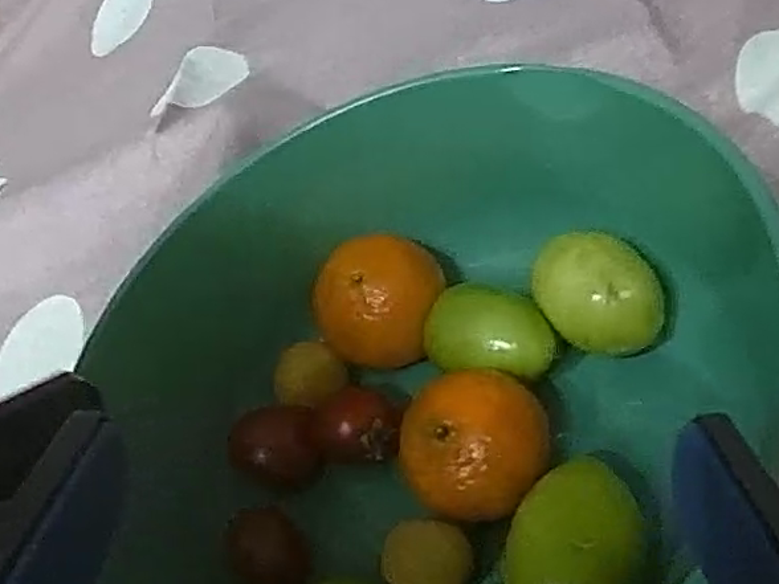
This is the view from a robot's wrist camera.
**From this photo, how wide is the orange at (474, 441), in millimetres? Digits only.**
41

